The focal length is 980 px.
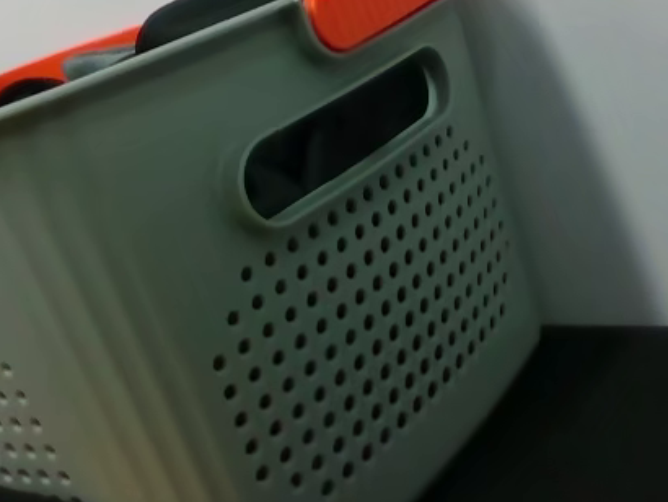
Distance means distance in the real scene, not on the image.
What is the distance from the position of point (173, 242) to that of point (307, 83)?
3.01 inches

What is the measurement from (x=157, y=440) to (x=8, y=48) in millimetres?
464

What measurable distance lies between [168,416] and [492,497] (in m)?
0.157

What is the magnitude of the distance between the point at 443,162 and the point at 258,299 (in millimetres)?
127

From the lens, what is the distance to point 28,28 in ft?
2.205

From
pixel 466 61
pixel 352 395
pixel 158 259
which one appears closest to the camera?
pixel 158 259

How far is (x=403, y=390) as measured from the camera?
39.2 cm

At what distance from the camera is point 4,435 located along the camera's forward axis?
337 mm

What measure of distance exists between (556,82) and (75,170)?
26.0 centimetres

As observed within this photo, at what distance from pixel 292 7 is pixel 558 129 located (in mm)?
190

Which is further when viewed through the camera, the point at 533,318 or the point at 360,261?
the point at 533,318

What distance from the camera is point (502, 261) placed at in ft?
1.533

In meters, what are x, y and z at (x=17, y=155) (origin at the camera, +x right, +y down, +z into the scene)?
(-0.087, -0.026, 0.273)

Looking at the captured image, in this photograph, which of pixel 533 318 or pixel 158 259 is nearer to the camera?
pixel 158 259

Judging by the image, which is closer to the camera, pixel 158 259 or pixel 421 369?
pixel 158 259

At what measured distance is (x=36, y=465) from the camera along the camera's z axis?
336 millimetres

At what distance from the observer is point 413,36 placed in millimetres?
397

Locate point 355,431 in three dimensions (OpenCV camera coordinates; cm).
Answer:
(0.8, 6.7, 37.1)

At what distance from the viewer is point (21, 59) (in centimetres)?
69.1

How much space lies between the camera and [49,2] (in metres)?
0.649

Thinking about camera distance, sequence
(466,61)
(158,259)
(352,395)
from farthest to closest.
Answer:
1. (466,61)
2. (352,395)
3. (158,259)

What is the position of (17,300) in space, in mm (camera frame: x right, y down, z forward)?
(-94, 15, 297)

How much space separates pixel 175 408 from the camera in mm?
312
